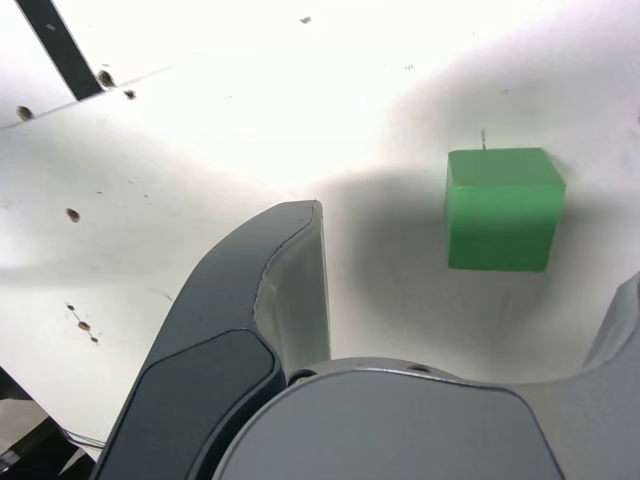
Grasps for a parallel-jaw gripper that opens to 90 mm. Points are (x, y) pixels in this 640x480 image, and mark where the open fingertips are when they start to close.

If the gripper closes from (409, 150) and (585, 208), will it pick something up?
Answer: Yes

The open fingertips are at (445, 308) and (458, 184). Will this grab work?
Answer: No

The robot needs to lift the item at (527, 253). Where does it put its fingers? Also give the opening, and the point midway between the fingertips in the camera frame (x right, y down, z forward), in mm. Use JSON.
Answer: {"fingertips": [[421, 198], [566, 198]], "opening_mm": 60, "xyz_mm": [77, -19, 172]}

